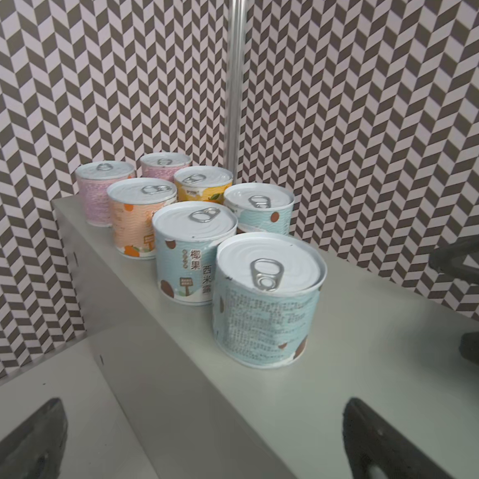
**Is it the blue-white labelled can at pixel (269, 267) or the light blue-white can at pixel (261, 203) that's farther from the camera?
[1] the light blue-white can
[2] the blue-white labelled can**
1

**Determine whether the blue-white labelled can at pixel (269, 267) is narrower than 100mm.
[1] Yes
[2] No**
1

